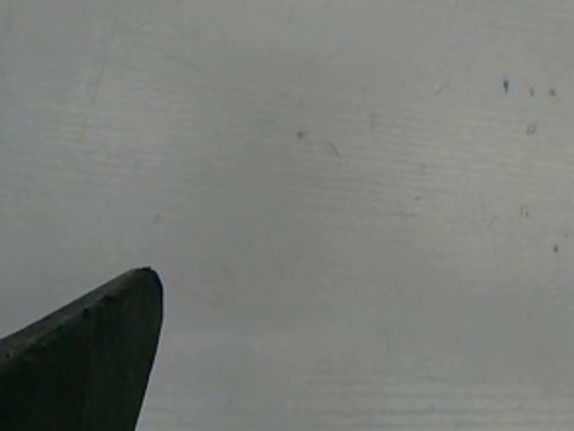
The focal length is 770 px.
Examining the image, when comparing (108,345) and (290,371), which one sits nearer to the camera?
(108,345)

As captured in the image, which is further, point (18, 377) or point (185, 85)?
point (185, 85)

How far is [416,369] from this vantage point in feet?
0.884

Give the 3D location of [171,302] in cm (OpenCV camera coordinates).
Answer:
(-3.7, 2.9, 26.9)

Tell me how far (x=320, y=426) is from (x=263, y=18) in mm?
142

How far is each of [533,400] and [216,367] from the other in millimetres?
112

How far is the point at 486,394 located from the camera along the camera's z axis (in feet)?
0.885

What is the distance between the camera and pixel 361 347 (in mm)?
270

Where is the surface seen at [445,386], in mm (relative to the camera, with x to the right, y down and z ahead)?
(56, 60, 270)

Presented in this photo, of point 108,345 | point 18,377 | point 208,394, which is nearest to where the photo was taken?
point 18,377

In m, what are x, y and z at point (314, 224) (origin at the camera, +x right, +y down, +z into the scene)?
(0.010, 0.003, 0.270)

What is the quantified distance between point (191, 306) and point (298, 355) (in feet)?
0.131

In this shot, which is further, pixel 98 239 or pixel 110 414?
pixel 98 239

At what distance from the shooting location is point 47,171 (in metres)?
0.269

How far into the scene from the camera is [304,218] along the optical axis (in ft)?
0.886

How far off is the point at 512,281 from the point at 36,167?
16.7 cm

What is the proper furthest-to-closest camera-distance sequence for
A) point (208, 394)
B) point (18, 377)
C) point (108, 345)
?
point (208, 394)
point (108, 345)
point (18, 377)

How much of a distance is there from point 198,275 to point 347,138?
6.9 cm

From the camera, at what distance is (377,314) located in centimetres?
27.0

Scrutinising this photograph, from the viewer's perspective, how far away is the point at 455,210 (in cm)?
27.1

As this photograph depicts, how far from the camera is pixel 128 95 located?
270 mm

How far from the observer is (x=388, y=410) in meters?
0.269

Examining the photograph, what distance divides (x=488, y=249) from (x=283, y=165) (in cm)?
7.9
